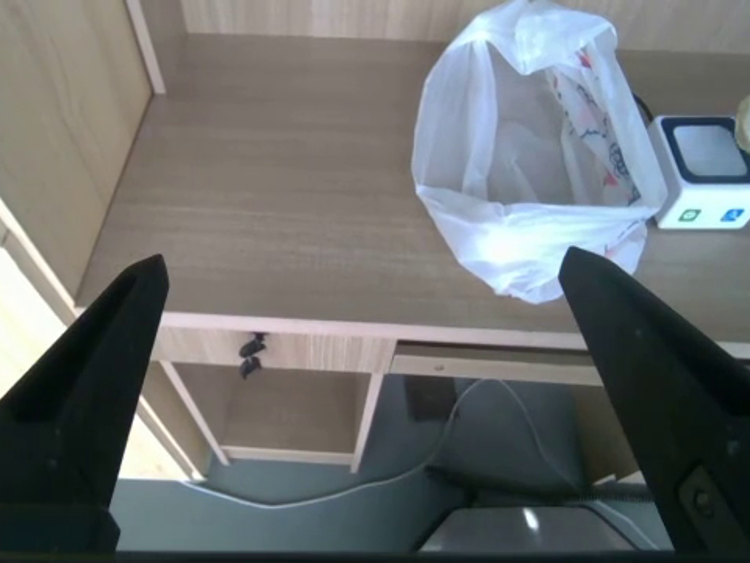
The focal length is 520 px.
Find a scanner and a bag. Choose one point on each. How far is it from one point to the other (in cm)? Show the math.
Scanner: pixel (710, 172), depth ≈ 51.8 cm
Bag: pixel (525, 141), depth ≈ 60.0 cm
Offset across the image ≈ 16.1 cm
Depth offset = 60.0 − 51.8 = 8.2 cm
Total distance = √(offset across the image² + depth offset²) = √(16.1² + 8.2²) = 18.1 cm
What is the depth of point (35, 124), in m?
0.412
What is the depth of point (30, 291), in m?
0.439
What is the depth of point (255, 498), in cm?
106.3
